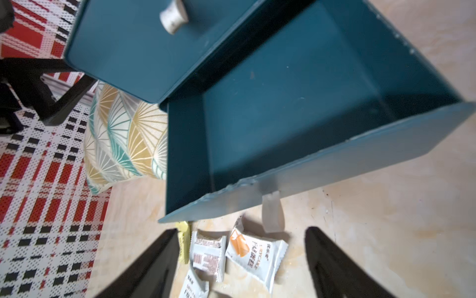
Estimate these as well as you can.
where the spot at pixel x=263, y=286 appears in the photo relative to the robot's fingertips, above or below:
below
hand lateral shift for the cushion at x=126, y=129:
left: 195 millimeters
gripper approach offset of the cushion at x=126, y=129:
203 millimeters
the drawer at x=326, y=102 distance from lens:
145 millimeters
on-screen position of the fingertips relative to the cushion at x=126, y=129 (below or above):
below
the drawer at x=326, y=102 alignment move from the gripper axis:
right: 75 millimeters and up: 55 millimeters
